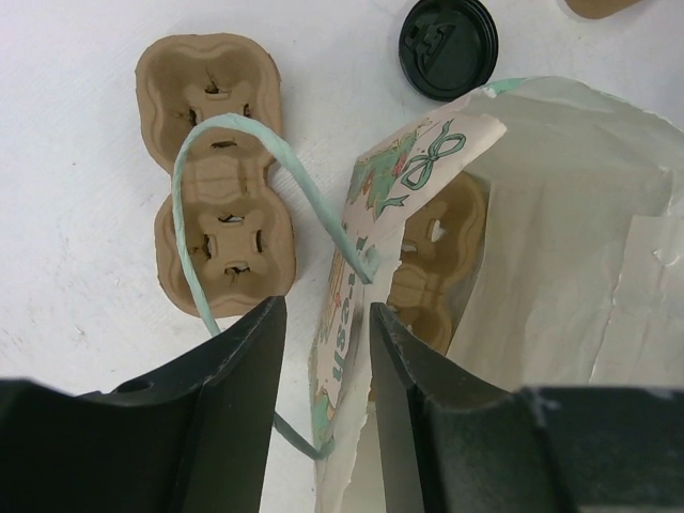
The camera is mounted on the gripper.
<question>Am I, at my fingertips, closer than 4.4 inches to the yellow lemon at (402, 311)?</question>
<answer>can't see any yellow lemon</answer>
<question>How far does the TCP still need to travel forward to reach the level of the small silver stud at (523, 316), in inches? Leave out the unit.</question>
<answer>not found</answer>
